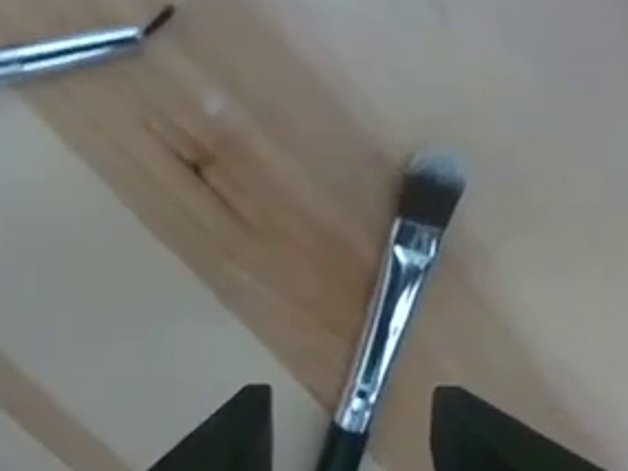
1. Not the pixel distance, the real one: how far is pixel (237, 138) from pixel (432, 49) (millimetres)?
about 35 mm
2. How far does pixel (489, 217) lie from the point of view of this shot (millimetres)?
about 128 mm
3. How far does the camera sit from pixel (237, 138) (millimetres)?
about 118 mm
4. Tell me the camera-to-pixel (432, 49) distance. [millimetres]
about 119 mm
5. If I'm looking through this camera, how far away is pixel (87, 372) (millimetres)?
about 124 mm
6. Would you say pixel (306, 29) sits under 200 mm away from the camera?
yes
